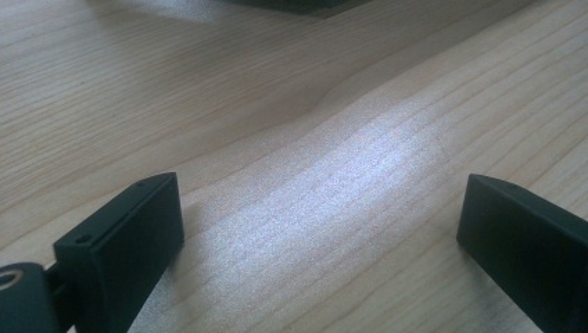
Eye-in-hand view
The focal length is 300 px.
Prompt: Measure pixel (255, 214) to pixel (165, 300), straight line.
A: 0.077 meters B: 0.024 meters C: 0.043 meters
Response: C: 0.043 meters

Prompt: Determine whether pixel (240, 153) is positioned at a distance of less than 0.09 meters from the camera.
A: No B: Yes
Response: A: No

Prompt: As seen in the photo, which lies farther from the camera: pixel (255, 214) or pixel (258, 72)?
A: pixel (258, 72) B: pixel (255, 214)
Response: A: pixel (258, 72)

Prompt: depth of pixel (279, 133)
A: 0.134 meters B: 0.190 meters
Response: A: 0.134 meters

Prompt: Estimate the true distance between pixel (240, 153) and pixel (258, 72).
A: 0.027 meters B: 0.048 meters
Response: B: 0.048 meters

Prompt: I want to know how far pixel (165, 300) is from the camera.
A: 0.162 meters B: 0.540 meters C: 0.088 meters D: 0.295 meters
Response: C: 0.088 meters

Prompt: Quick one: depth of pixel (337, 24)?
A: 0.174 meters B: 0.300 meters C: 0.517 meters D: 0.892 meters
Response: A: 0.174 meters

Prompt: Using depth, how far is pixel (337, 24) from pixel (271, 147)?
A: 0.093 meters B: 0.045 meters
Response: A: 0.093 meters

